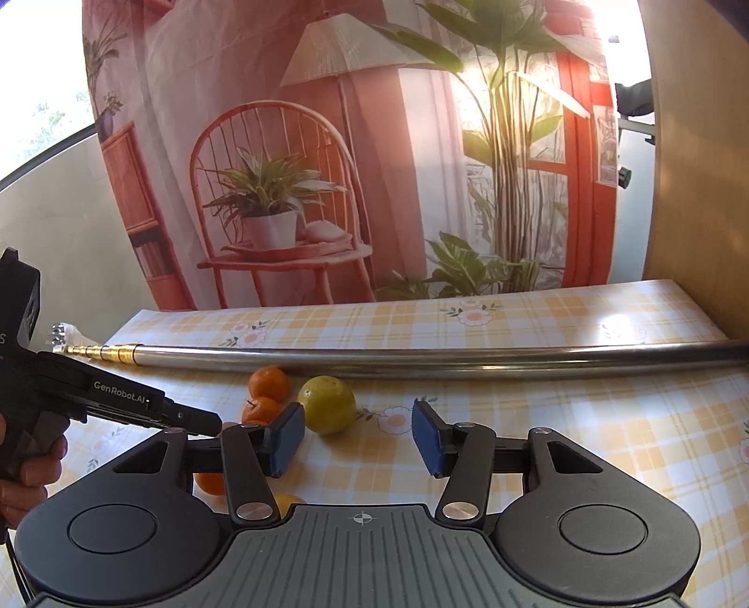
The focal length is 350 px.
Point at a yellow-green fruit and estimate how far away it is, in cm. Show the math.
Position in the image: (328, 405)
Endpoints: (317, 376), (338, 432)
Span in pixels = √((338 - 317)² + (432 - 376)²) = 60 px
Real span ≈ 4.7 cm
Depth = focal length × real span / span in pixels = 350 × 4.7 / 60 = 27.4 cm
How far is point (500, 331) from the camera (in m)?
0.350
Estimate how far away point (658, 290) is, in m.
0.347
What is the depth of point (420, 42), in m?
0.443
